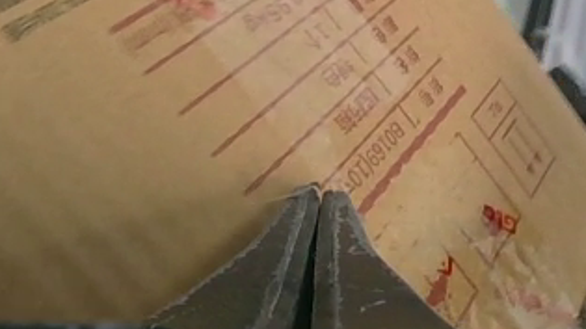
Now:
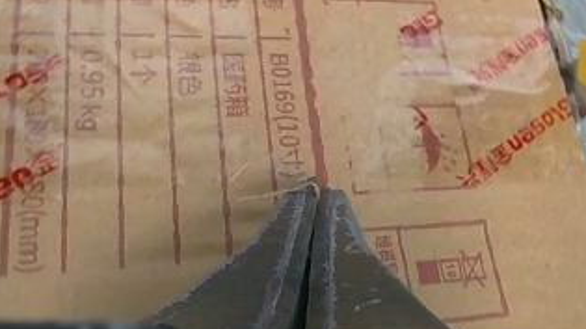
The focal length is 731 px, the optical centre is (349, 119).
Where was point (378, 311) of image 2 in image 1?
on the gripper
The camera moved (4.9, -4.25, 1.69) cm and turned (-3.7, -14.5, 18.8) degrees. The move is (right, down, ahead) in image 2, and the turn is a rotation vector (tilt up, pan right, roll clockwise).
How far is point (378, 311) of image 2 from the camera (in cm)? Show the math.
Match in image 1: it moves with the camera, so can't triangulate
Depth ~ 8.5 cm
